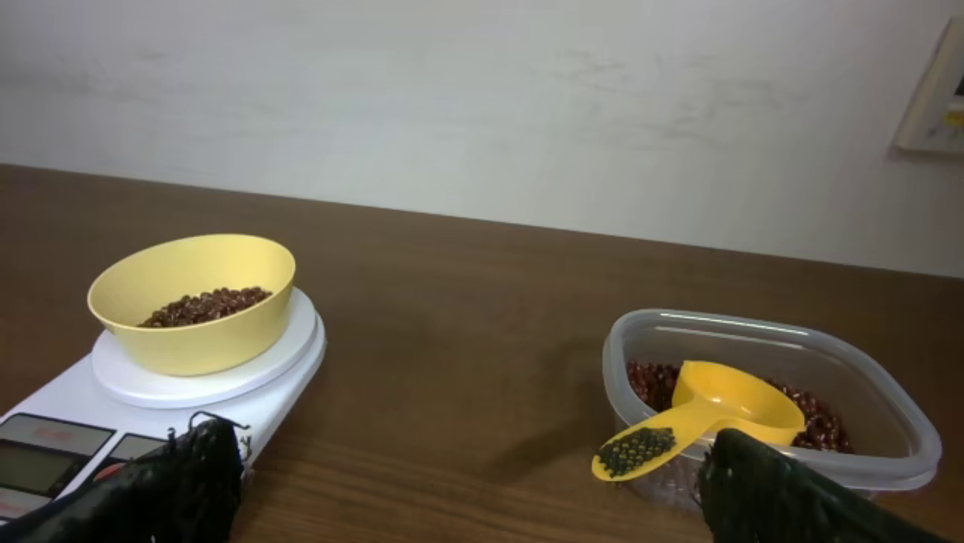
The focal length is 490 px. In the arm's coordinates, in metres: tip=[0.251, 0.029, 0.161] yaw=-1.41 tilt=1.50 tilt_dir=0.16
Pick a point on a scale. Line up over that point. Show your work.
Scale: pixel (95, 420)
Going straight down, the gripper lands: below the picture
Offset right in the picture ≈ -0.222 m
Offset up in the picture ≈ 0.142 m
Picture right, in the arm's axes = (cos(yaw), sin(yaw)) = (cos(-1.41), sin(-1.41)) = (0.160, -0.987)
Picture up, in the arm's axes = (-sin(yaw), cos(yaw)) = (0.987, 0.160)
Move = offset right × picture right + offset up × picture up = -0.222 × (0.160, -0.987) + 0.142 × (0.987, 0.160) = (0.105, 0.242) m
Goal = tip + move = (0.251, 0.029) + (0.105, 0.242) = (0.356, 0.271) m
Distance to move = √(0.105² + 0.242²) = 0.264 m
Lined up before the move (within 0.02 m)? 0.264 ≥ 0.02, so no
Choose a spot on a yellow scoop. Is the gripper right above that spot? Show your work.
Yellow scoop: pixel (708, 398)
Going straight down, the gripper lands: below the picture
Offset right in the picture ≈ 0.131 m
Offset up in the picture ≈ 0.137 m
Picture right, in the arm's axes = (cos(yaw), sin(yaw)) = (cos(-1.41), sin(-1.41)) = (0.160, -0.987)
Picture up, in the arm's axes = (-sin(yaw), cos(yaw)) = (0.987, 0.160)
Move = offset right × picture right + offset up × picture up = 0.131 × (0.160, -0.987) + 0.137 × (0.987, 0.160) = (0.156, -0.107) m
Goal = tip + move = (0.251, 0.029) + (0.156, -0.107) = (0.407, -0.078) m
Distance to move = √(0.156² + (-0.107)²) = 0.189 m
Lined up (within 0.02 m)? 0.189 ≥ 0.02, so no
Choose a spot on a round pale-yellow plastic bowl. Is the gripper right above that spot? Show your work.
Round pale-yellow plastic bowl: pixel (205, 263)
Going straight down, the gripper lands: below the picture
Offset right in the picture ≈ -0.203 m
Offset up in the picture ≈ 0.256 m
Picture right, in the arm's axes = (cos(yaw), sin(yaw)) = (cos(-1.41), sin(-1.41)) = (0.160, -0.987)
Picture up, in the arm's axes = (-sin(yaw), cos(yaw)) = (0.987, 0.160)
Move = offset right × picture right + offset up × picture up = -0.203 × (0.160, -0.987) + 0.256 × (0.987, 0.160) = (0.220, 0.241) m
Goal = tip + move = (0.251, 0.029) + (0.220, 0.241) = (0.471, 0.270) m
Distance to move = √(0.220² + 0.241²) = 0.326 m
Lined up (within 0.02 m)? 0.326 ≥ 0.02, so no
